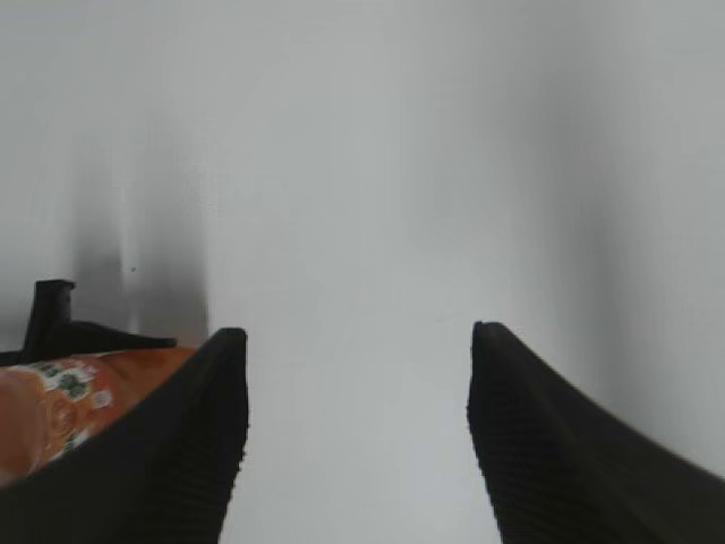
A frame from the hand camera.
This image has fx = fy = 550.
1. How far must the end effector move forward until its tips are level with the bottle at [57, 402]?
About 12.7 cm along the axis.
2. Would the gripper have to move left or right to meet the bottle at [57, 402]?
Going by the photo, left.
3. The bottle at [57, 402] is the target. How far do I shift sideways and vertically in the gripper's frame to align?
Go 14.8 cm to the left and 10.9 cm down.
